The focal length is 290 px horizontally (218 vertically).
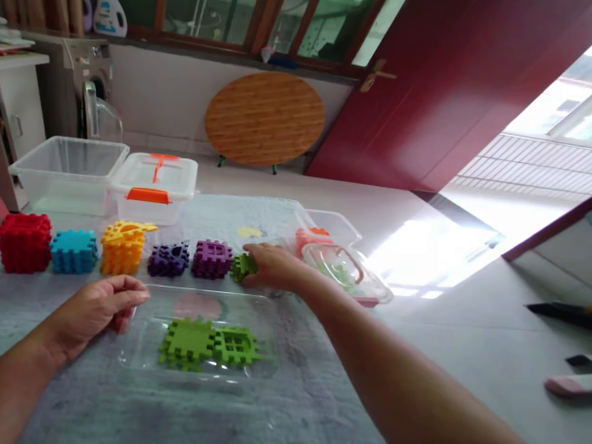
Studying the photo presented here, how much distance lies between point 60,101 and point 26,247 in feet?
3.95

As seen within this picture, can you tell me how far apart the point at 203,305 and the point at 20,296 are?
24.3 centimetres

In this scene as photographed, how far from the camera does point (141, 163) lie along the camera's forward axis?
1.740ft

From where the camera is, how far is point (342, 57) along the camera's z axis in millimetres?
2073

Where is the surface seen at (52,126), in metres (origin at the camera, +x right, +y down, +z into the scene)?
(-1.061, -0.561, 1.019)

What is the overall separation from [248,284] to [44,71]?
135.4 centimetres

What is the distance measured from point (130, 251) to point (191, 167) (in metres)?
0.28

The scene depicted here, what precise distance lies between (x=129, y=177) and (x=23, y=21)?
1.80m

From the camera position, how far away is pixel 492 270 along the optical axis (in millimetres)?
2233

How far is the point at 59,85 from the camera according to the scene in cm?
93.9

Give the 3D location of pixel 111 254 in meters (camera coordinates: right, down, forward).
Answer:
(-0.251, 0.064, 0.365)

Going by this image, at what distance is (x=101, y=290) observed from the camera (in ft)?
0.97

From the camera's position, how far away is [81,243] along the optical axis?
344 mm

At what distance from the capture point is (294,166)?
2.36m

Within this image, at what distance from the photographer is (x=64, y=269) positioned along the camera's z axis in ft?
1.16

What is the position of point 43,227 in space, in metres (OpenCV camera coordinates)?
(-0.322, 0.014, 0.313)

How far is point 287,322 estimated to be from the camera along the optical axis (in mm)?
454
